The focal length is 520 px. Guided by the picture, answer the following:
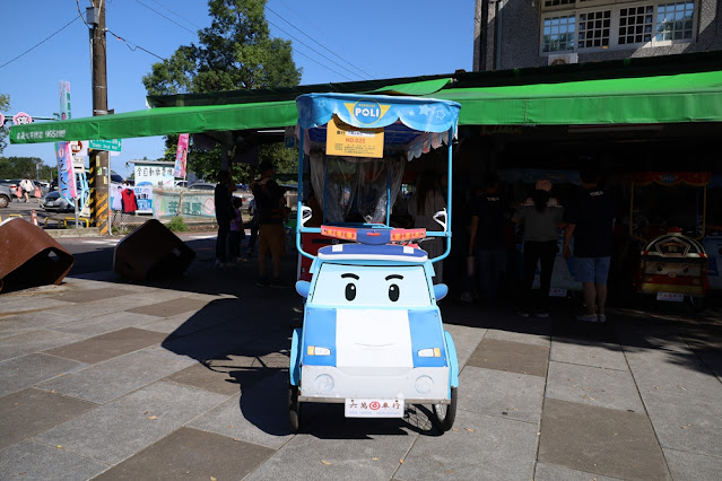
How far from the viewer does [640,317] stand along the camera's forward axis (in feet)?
25.4

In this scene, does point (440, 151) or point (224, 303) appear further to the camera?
point (440, 151)

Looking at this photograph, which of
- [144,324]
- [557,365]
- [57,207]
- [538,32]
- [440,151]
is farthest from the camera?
[57,207]

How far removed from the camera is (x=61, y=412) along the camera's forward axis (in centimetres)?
392

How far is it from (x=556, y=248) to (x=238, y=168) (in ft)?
103

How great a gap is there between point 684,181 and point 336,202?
20.2 ft

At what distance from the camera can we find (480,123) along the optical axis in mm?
6637

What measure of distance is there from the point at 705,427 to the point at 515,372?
65.4 inches

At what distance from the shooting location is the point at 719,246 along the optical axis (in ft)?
27.9

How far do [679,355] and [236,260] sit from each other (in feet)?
31.4

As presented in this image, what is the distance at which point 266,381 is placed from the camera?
4.75 m

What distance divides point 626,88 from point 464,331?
12.4 ft

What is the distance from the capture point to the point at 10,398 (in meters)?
4.16

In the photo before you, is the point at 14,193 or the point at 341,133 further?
the point at 14,193

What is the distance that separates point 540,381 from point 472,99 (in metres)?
3.60

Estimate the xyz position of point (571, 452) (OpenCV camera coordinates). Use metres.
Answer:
(1.47, 1.48, 3.59)

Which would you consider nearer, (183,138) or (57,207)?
(183,138)

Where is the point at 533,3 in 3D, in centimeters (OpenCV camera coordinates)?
(475, -651, 1416)

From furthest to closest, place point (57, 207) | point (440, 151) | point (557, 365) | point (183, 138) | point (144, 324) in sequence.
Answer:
point (57, 207), point (183, 138), point (440, 151), point (144, 324), point (557, 365)

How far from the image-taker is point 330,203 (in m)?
6.90

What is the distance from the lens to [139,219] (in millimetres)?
24250

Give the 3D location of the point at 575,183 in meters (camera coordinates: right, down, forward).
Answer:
(4.15, -1.10, 9.95)

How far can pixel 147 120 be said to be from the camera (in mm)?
8578
